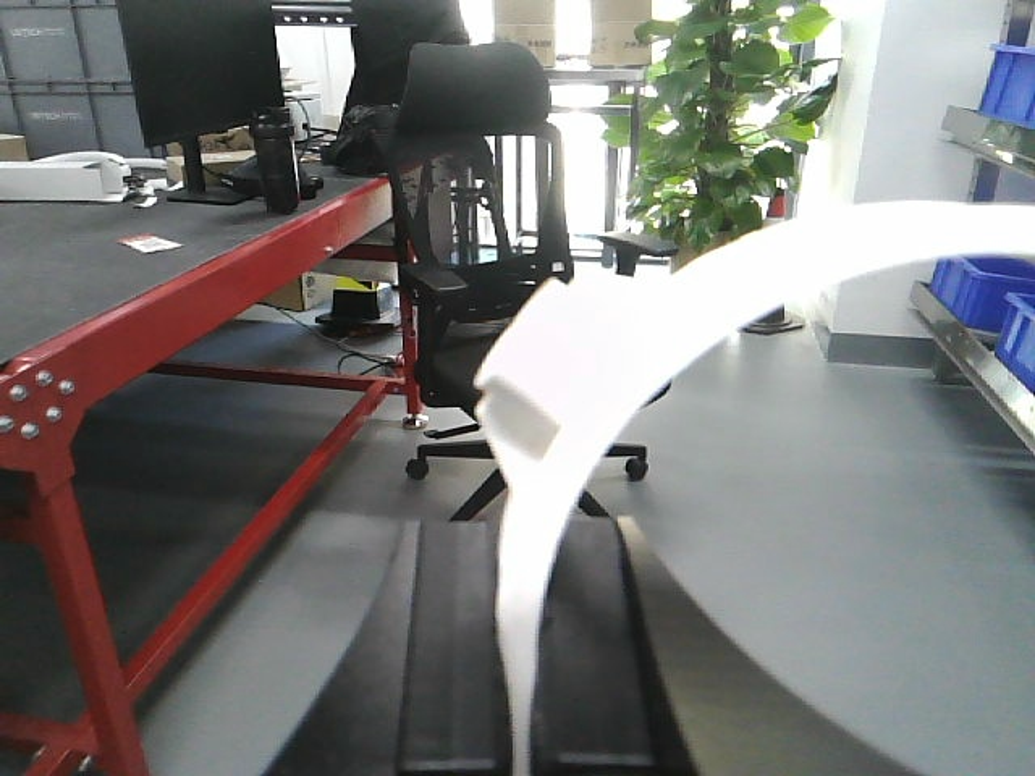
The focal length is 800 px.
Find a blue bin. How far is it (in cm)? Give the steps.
Pixel: (1008, 101)
Edge pixels: (1007, 46), (1007, 120)
Size in pixels = 120 - 46 = 74 px
Actual size ≈ 18.5 cm
Depth = focal length * actual size / size in pixels = 800 * 18.5 / 74 = 200.0 cm
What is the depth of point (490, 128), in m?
1.95
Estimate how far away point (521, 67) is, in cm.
192.1
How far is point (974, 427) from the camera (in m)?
2.36
